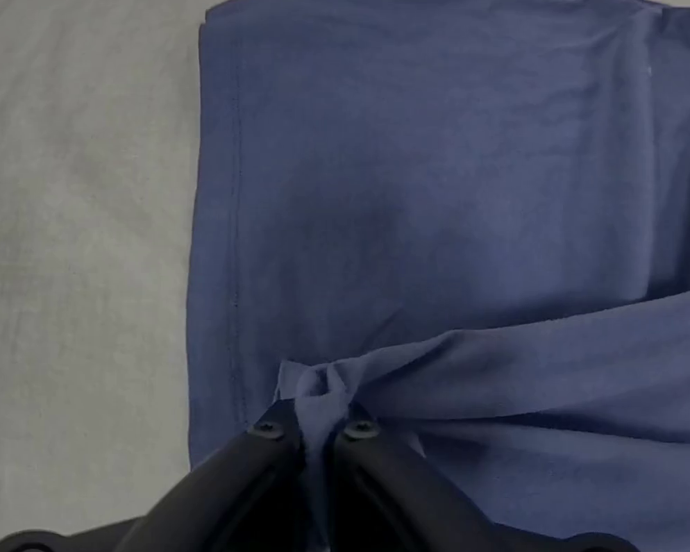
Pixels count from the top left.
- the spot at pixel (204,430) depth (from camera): 119mm
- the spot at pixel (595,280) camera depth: 132mm
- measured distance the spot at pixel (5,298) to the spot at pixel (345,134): 175mm
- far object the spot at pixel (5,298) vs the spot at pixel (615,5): the spot at pixel (615,5)
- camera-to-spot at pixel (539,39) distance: 190mm
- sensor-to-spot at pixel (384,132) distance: 162mm
